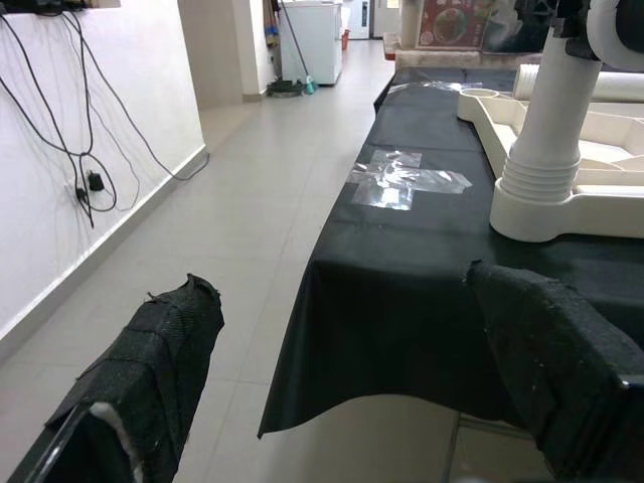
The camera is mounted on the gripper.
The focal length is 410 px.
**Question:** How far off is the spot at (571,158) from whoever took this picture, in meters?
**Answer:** The depth is 0.276 meters.

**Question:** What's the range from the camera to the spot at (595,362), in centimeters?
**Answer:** Looks like 6.2 centimeters.

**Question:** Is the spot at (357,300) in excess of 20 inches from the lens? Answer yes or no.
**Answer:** No.

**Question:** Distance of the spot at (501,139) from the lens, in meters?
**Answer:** Roughly 0.437 meters from the viewpoint.

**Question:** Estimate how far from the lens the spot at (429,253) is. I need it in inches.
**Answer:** I'd say 12.0 inches.

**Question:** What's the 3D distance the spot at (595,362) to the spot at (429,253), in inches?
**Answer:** ~9.7 inches

